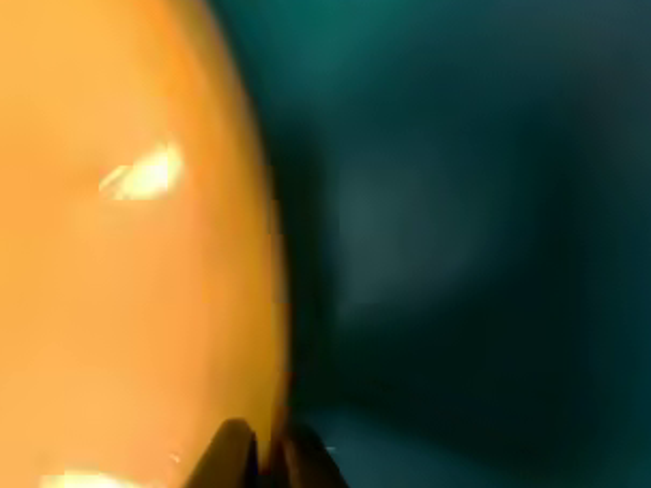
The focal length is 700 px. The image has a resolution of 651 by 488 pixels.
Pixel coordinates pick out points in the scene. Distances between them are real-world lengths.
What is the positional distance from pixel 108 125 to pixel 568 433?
0.081 meters

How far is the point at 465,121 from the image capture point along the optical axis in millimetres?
98

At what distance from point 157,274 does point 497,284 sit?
51mm

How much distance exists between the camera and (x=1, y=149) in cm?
11.0

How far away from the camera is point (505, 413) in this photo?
0.336ft

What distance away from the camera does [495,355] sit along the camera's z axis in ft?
0.333

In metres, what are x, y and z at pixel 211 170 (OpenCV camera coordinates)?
(-0.018, -0.011, 0.106)

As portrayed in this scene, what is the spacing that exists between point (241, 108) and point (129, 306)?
0.118ft

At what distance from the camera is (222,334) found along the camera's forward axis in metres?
0.108

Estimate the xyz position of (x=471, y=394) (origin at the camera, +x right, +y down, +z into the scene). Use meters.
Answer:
(0.021, 0.021, 0.103)

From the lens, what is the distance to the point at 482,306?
0.101 meters

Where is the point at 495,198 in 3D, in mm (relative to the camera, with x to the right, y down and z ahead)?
(23, -6, 99)

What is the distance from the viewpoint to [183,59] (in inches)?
4.11

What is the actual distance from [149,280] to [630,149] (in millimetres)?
71

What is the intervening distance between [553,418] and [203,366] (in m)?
0.051

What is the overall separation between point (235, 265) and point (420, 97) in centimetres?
3.7

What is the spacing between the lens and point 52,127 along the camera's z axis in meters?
0.108

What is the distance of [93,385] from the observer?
11.2 cm
